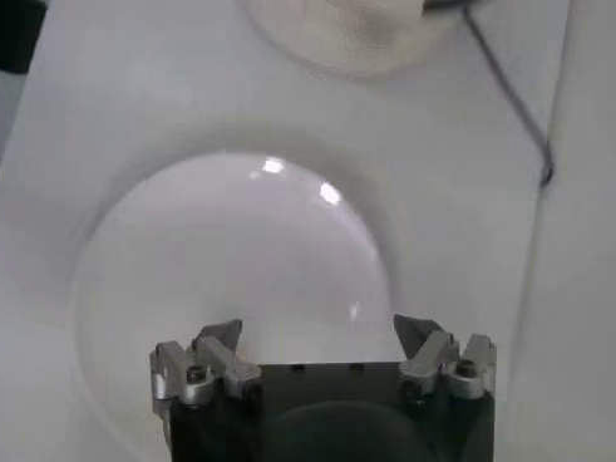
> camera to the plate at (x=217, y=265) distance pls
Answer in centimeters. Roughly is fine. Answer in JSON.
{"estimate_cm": 43}
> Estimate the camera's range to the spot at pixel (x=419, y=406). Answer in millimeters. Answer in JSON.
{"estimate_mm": 144}
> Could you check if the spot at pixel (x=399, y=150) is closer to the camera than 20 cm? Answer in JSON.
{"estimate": false}
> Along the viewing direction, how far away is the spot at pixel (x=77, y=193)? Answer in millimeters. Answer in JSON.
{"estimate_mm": 410}
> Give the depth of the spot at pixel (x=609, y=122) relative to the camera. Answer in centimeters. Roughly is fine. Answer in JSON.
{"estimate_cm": 55}
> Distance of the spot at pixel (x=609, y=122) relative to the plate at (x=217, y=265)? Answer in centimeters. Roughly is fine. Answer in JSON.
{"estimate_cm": 55}
